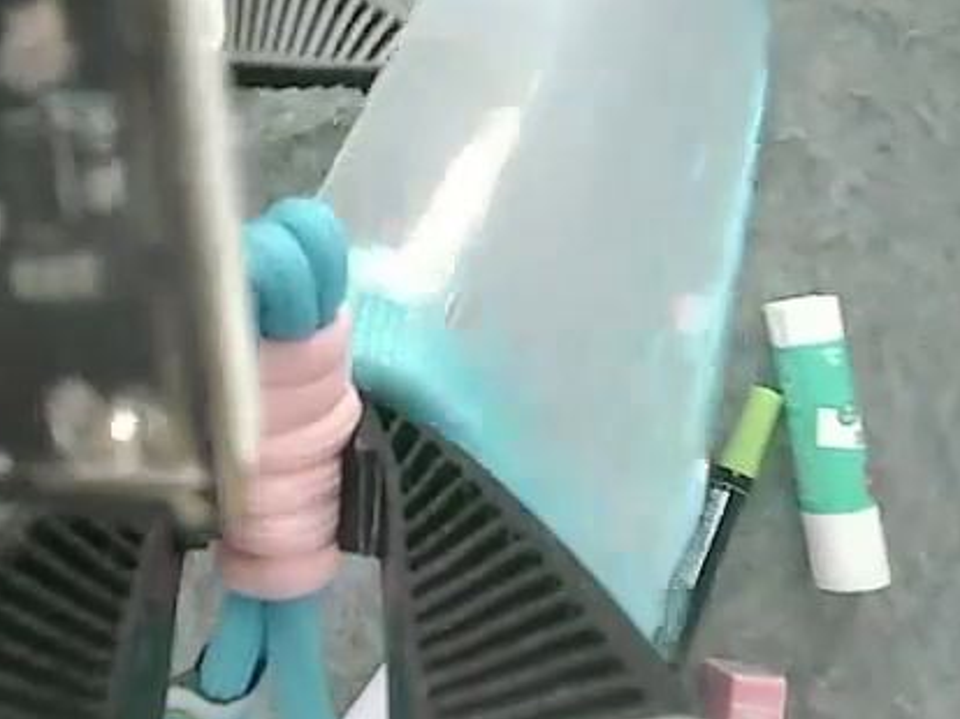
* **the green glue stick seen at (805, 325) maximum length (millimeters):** 81
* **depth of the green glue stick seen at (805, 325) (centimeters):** 29
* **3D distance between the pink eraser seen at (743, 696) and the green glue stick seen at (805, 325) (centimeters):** 10
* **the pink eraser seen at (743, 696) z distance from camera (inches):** 11
